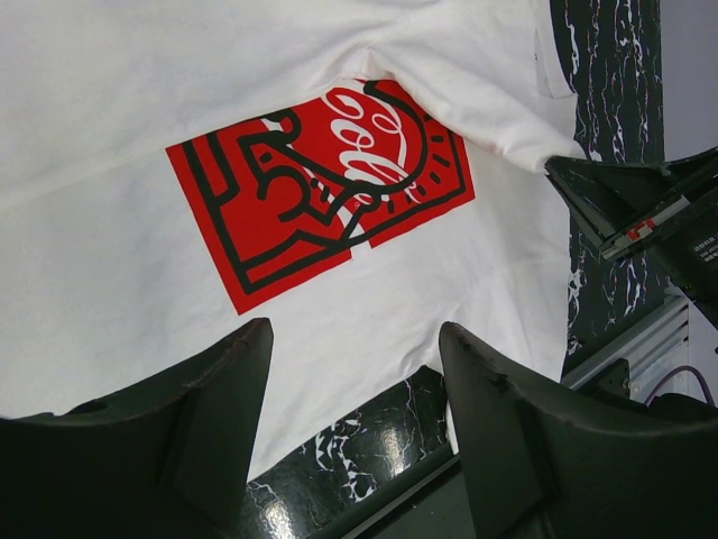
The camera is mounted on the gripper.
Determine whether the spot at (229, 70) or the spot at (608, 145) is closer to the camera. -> the spot at (229, 70)
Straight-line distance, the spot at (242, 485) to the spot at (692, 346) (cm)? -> roughly 88.0 centimeters
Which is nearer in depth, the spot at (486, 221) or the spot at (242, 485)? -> the spot at (242, 485)
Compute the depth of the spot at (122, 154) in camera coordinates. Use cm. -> roughly 26.1 centimeters
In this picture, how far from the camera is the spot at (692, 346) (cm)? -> roughly 75.0 centimeters
